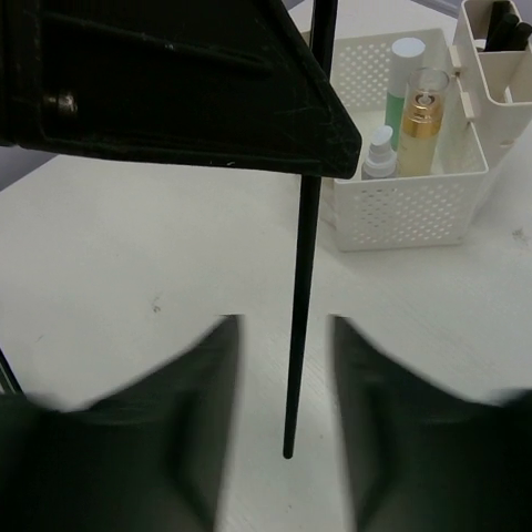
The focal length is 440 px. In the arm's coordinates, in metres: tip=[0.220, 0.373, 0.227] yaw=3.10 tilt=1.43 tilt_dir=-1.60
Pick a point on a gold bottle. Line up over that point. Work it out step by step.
Gold bottle: pixel (422, 119)
Going straight down, the gripper lands at: (320, 447)
Gap right in the picture: about 0.106 m
Gap up in the picture: about 0.255 m
Picture right, in the arm's axes = (cos(yaw), sin(yaw)) = (cos(3.10), sin(3.10)) = (-0.999, 0.042)
Picture up, in the arm's axes = (-sin(yaw), cos(yaw)) = (-0.042, -0.999)
Move = gap right * picture right + gap up * picture up = 0.106 * (-0.999, 0.042) + 0.255 * (-0.042, -0.999) = (-0.117, -0.250) m
Target = tip + move = (0.220, 0.373) + (-0.117, -0.250) = (0.103, 0.123) m
Distance to move = sqrt((-0.117)^2 + (-0.250)^2) = 0.276 m
Already lined up (within 0.02 m)? 0.276 >= 0.02, so no
